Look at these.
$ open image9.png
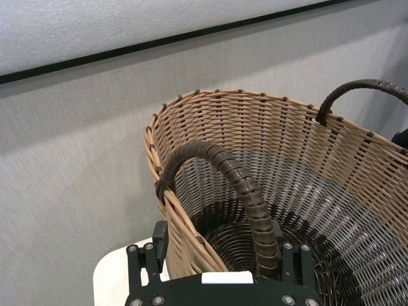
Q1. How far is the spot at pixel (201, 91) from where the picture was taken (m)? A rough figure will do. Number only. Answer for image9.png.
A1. 0.43

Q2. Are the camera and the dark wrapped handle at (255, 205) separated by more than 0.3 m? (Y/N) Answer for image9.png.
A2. N

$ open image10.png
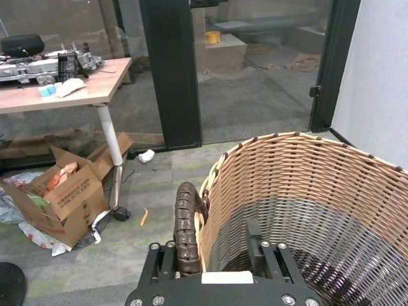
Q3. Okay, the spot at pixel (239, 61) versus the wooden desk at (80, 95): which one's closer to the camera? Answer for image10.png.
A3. wooden desk at (80, 95)

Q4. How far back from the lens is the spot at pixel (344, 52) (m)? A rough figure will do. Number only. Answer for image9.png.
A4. 0.77

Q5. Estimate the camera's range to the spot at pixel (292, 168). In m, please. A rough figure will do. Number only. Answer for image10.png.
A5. 0.40

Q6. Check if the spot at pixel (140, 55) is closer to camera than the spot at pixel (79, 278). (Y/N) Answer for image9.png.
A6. Y

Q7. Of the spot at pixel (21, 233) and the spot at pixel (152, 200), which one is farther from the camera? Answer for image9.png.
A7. spot at pixel (152, 200)

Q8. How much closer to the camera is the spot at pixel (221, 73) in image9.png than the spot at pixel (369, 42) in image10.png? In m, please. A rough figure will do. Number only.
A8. 0.91

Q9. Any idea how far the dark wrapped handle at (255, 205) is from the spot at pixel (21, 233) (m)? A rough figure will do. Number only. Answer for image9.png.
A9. 0.56

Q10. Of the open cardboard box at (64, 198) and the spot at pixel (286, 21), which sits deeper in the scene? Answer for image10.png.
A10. spot at pixel (286, 21)

